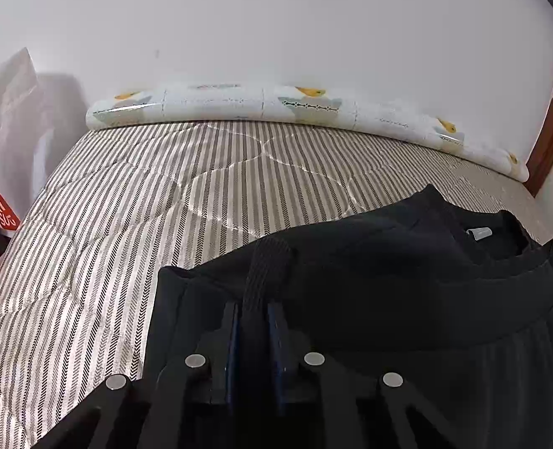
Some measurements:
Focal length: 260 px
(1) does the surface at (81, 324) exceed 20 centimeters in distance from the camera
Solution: no
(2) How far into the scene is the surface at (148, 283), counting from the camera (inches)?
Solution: ~5.8 inches
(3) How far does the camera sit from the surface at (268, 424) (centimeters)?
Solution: ~8.5 centimeters
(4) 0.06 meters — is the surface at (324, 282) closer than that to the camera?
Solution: no
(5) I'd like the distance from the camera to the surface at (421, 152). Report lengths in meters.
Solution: ~0.339 meters
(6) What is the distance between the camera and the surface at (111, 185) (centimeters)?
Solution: ~20.6 centimeters
